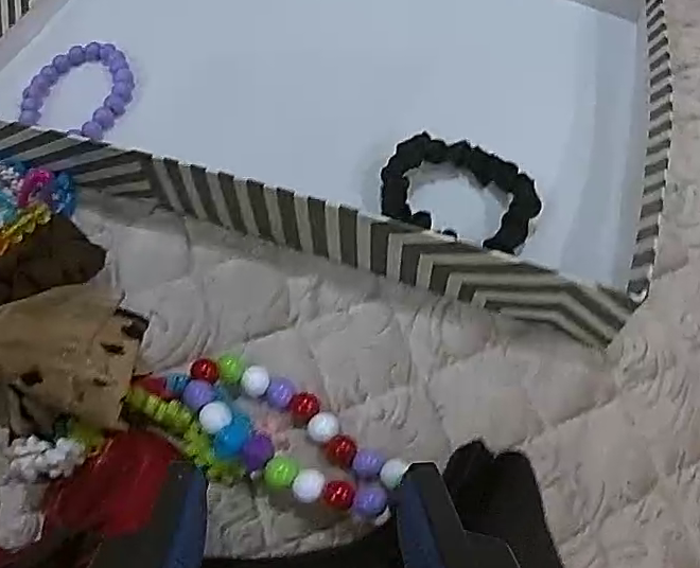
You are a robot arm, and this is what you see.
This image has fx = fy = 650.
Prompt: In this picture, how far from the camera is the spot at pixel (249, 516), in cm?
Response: 18.8 cm

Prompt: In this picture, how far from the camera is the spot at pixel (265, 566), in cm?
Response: 15.2 cm

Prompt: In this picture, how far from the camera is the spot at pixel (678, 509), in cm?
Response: 19.1 cm

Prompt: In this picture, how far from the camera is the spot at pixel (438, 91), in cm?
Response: 29.0 cm

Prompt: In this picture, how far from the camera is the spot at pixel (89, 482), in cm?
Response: 17.2 cm

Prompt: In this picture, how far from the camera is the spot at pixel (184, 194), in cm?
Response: 23.4 cm

